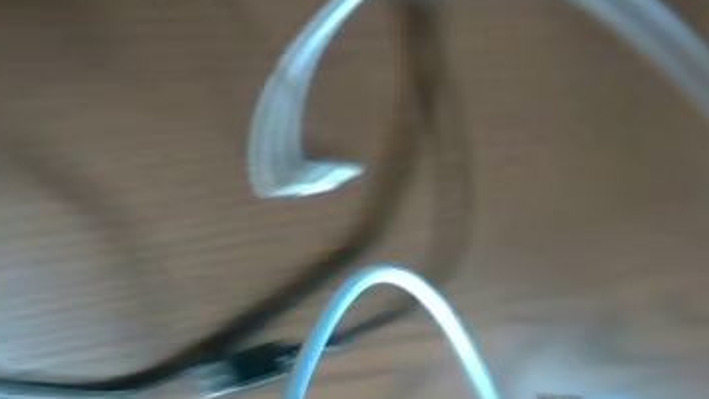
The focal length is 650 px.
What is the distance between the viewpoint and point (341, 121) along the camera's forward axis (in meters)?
0.272

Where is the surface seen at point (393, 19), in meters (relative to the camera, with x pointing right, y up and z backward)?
(0.015, 0.075, -0.283)

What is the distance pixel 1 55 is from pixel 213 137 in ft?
0.249

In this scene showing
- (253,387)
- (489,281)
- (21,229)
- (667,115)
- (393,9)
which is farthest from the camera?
(667,115)

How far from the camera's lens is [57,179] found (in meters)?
0.204

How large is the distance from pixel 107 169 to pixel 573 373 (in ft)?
0.966

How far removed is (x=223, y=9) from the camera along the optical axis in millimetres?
236

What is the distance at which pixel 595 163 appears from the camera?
37.8 centimetres

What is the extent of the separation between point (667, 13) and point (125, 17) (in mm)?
317

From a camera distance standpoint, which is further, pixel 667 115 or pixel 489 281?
pixel 667 115

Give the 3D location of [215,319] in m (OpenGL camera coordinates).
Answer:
(-0.054, -0.046, -0.244)

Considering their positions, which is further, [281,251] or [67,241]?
[281,251]

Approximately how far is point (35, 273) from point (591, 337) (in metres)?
0.315

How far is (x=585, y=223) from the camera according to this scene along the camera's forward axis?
0.378m

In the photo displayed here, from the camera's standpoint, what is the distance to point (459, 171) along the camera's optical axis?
315 millimetres

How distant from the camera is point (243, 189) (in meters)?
0.247

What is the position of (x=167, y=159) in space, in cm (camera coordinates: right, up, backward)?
(-6.7, 1.4, -22.7)

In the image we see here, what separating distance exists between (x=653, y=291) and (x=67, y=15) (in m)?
0.376

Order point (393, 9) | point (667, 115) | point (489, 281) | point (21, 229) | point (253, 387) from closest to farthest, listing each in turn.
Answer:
point (21, 229) < point (253, 387) < point (393, 9) < point (489, 281) < point (667, 115)

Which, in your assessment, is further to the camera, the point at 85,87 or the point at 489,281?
the point at 489,281

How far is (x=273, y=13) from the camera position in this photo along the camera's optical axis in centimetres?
24.8

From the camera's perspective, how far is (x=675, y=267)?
0.441m

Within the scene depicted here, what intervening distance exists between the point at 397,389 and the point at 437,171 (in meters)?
0.103
